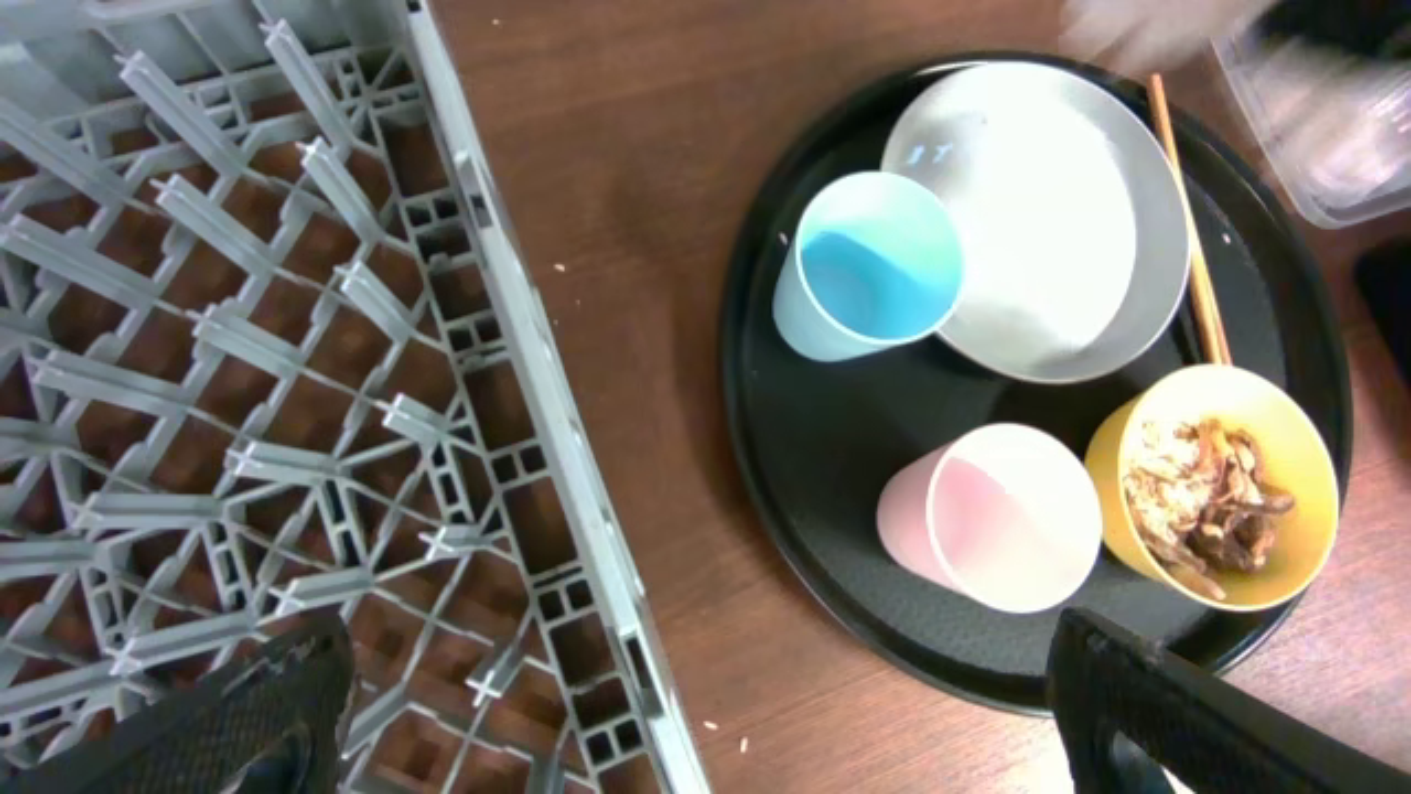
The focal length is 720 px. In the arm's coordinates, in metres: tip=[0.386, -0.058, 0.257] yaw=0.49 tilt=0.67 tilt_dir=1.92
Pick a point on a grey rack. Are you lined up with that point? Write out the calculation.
Grey rack: at (448, 497)
Going straight down, the gripper lands at: (640, 576)
Gap right in the image ~ -0.091 m
Gap up in the image ~ 0.036 m
Image right, in the arm's axes = (cos(yaw), sin(yaw)) = (cos(0.49), sin(0.49)) = (0.882, 0.471)
Image up, in the arm's axes = (-sin(yaw), cos(yaw)) = (-0.471, 0.882)
Move = gap right * image right + gap up * image up = -0.091 * (0.882, 0.471) + 0.036 * (-0.471, 0.882) = (-0.097, -0.011) m
New position = tip + move = (0.386, -0.058) + (-0.097, -0.011) = (0.289, -0.069) m
Length of the move = sqrt((-0.097)**2 + (-0.011)**2) = 0.098 m
Lined up (within 0.02 m)? 0.098 >= 0.02, so no
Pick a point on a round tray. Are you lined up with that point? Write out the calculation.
Round tray: at (834, 422)
Going straight down, the gripper lands at: (640, 576)
Gap right in the image ~ 0.100 m
Gap up in the image ~ 0.081 m
Image right, in the arm's axes = (cos(yaw), sin(yaw)) = (cos(0.49), sin(0.49)) = (0.882, 0.471)
Image up, in the arm's axes = (-sin(yaw), cos(yaw)) = (-0.471, 0.882)
Move = gap right * image right + gap up * image up = 0.100 * (0.882, 0.471) + 0.081 * (-0.471, 0.882) = (0.050, 0.119) m
New position = tip + move = (0.386, -0.058) + (0.050, 0.119) = (0.436, 0.061) m
Length of the move = sqrt(0.050**2 + 0.119**2) = 0.129 m
Lined up (within 0.02 m)? 0.129 >= 0.02, so no
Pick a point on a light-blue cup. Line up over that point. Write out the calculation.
Light-blue cup: at (874, 265)
Going straight down, the gripper lands at: (640, 576)
Gap right in the image ~ 0.110 m
Gap up in the image ~ 0.152 m
Image right, in the arm's axes = (cos(yaw), sin(yaw)) = (cos(0.49), sin(0.49)) = (0.882, 0.471)
Image up, in the arm's axes = (-sin(yaw), cos(yaw)) = (-0.471, 0.882)
Move = gap right * image right + gap up * image up = 0.110 * (0.882, 0.471) + 0.152 * (-0.471, 0.882) = (0.025, 0.186) m
New position = tip + move = (0.386, -0.058) + (0.025, 0.186) = (0.411, 0.128) m
Length of the move = sqrt(0.025**2 + 0.186**2) = 0.188 m
Lined up before the move (within 0.02 m)? 0.188 >= 0.02, so no
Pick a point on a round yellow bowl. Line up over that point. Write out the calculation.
Round yellow bowl: at (1202, 393)
Going straight down, the gripper lands at: (640, 576)
Gap right in the image ~ 0.292 m
Gap up in the image ~ 0.097 m
Image right, in the arm's axes = (cos(yaw), sin(yaw)) = (cos(0.49), sin(0.49)) = (0.882, 0.471)
Image up, in the arm's axes = (-sin(yaw), cos(yaw)) = (-0.471, 0.882)
Move = gap right * image right + gap up * image up = 0.292 * (0.882, 0.471) + 0.097 * (-0.471, 0.882) = (0.212, 0.223) m
New position = tip + move = (0.386, -0.058) + (0.212, 0.223) = (0.598, 0.165) m
Length of the move = sqrt(0.212**2 + 0.223**2) = 0.308 m
Lined up before the move (within 0.02 m)? 0.308 >= 0.02, so no
